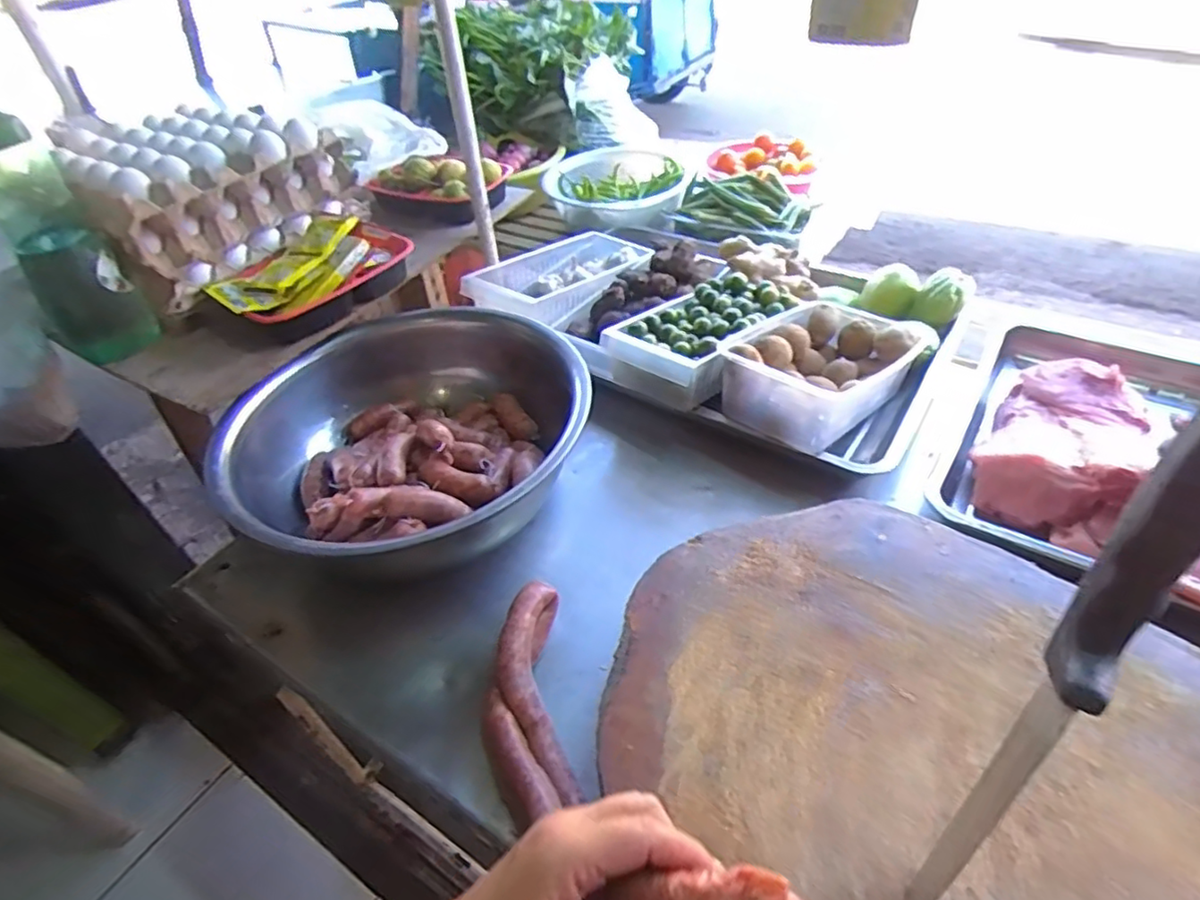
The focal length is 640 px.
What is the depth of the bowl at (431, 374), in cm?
68.1
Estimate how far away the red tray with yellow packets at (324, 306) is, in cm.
77.6
